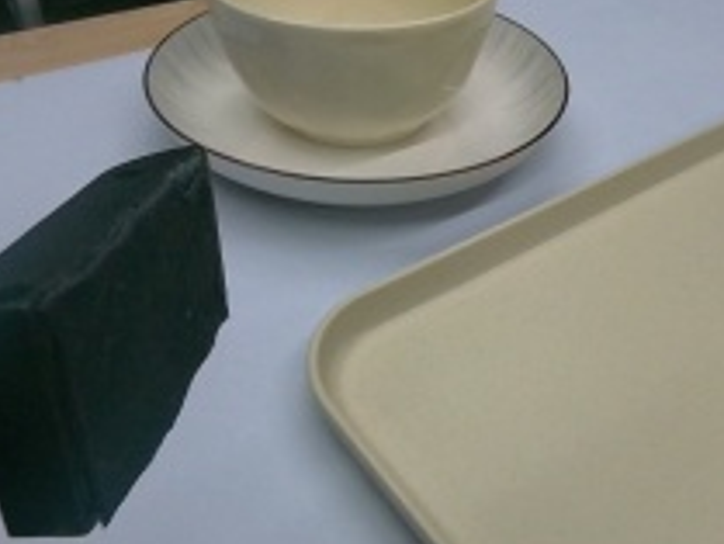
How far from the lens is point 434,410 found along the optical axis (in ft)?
0.733

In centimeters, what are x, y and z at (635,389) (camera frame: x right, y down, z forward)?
(8.5, 3.7, 22.7)

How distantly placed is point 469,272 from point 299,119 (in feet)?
0.310

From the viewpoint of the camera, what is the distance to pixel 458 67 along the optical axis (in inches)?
11.48

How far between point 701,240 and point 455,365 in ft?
0.393

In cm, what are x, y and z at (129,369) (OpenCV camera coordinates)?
(-2.2, 0.9, 7.7)

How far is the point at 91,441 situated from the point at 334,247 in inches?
8.47

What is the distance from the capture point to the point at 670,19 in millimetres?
452

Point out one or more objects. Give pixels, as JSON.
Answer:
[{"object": "bowl", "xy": [348, 22]}]

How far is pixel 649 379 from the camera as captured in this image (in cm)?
23.0

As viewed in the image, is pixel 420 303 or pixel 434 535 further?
pixel 420 303

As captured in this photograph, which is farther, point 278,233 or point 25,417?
point 278,233

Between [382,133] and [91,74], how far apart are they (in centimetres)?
16.8

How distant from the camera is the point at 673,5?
0.469 metres

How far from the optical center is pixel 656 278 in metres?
0.265

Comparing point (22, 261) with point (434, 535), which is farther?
point (434, 535)

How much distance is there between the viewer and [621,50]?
0.415m

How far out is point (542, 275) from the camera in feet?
0.876
